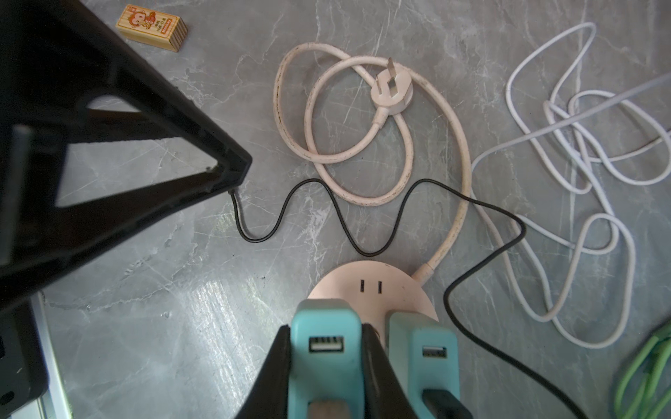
Between the surface at 131,385 and the teal plug at 327,366, the object deeper in the scene is the surface at 131,385.
The small wooden block at 151,31 lies at roughly 22.6 centimetres from the camera.
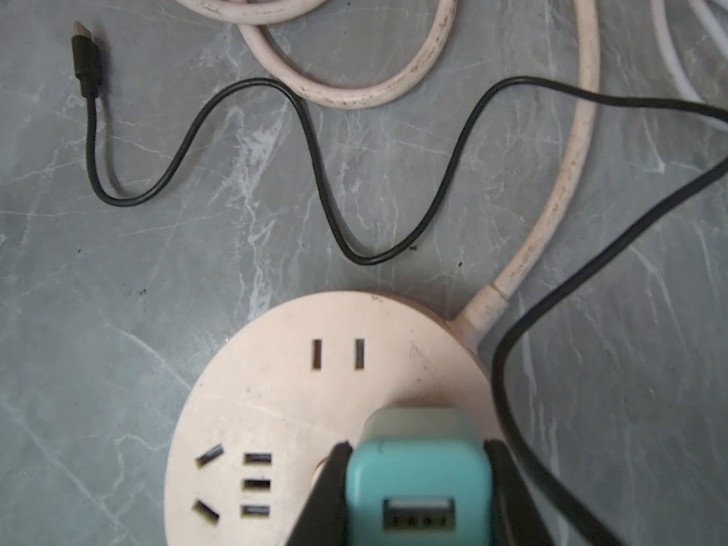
Between the teal plug at 417,518 and the round socket at 286,399, the object deeper in the scene is the round socket.
The surface at 70,248 lies at roughly 18.7 centimetres from the camera.
